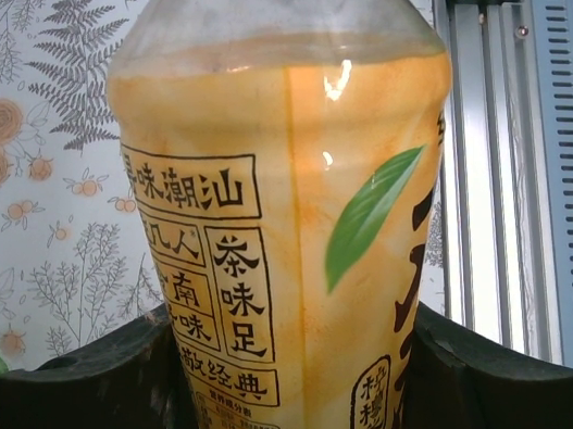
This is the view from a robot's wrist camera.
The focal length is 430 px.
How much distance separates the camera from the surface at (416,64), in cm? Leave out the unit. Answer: 5.9
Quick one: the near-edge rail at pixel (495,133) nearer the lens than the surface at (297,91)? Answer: no
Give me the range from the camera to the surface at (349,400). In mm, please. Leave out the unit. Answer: 76
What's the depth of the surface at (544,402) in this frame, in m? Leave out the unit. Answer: 0.050
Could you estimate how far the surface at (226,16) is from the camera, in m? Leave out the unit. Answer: 0.061
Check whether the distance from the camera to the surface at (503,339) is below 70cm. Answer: yes
